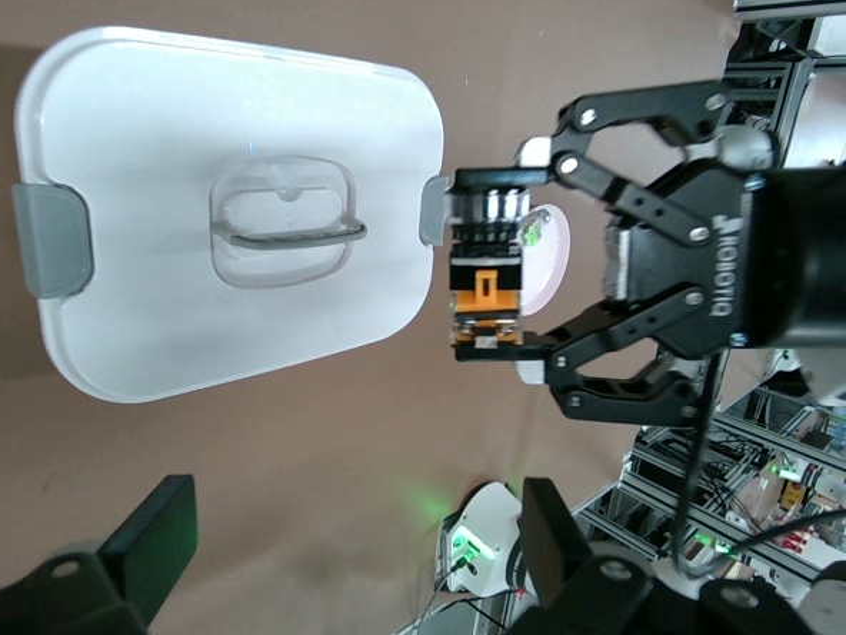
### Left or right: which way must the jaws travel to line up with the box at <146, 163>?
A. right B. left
B.

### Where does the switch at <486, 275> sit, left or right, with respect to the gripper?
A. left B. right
B.

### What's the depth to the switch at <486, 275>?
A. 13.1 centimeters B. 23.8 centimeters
B.

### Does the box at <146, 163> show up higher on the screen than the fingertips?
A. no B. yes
B.

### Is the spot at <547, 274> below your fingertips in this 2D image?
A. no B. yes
A.

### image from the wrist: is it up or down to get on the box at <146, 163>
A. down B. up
B.

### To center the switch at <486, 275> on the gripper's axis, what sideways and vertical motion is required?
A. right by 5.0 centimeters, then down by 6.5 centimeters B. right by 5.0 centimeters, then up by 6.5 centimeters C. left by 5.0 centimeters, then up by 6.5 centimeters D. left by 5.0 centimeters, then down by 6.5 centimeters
B.

